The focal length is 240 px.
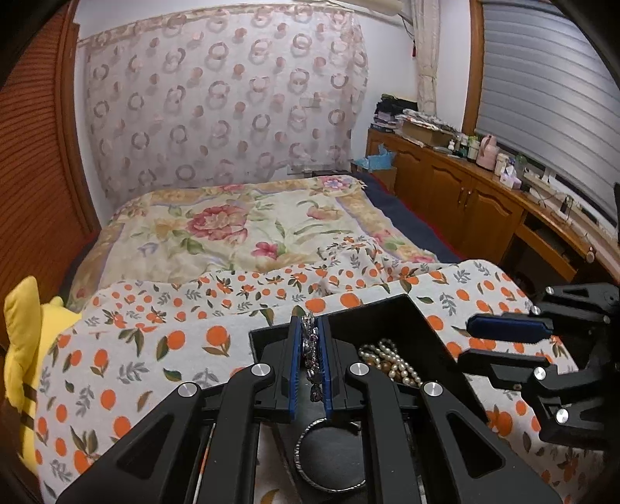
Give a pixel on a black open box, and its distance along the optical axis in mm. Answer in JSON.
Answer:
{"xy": [417, 333], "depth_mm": 175}

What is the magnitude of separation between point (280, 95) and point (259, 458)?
2008mm

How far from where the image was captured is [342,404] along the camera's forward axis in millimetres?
68

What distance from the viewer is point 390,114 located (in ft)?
5.494

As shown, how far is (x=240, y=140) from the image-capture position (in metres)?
1.635

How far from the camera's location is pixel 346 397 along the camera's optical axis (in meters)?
0.071

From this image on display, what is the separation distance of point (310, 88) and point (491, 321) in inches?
79.22

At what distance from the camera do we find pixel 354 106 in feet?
5.600

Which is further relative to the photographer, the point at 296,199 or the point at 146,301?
the point at 296,199

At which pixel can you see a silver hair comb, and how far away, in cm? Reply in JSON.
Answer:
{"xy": [310, 349], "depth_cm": 11.1}

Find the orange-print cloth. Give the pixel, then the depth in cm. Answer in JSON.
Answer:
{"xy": [155, 349], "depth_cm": 18.6}

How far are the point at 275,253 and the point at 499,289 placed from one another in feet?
2.095

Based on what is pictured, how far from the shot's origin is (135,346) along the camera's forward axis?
0.183 m

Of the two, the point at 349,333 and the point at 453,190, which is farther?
the point at 453,190

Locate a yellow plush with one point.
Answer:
(27, 349)

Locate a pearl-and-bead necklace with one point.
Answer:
(391, 361)

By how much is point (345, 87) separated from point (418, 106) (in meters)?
0.657

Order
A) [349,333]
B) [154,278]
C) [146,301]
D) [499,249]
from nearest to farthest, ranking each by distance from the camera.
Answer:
[349,333] → [146,301] → [154,278] → [499,249]

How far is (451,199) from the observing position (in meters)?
1.300

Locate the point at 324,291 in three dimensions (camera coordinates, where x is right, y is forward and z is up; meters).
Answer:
(0.035, 0.550, -0.064)

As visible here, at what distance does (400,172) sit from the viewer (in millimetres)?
1698

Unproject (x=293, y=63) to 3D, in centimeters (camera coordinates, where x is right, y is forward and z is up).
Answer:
(-12.6, 135.2, 154.3)

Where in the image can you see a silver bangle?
(326, 461)
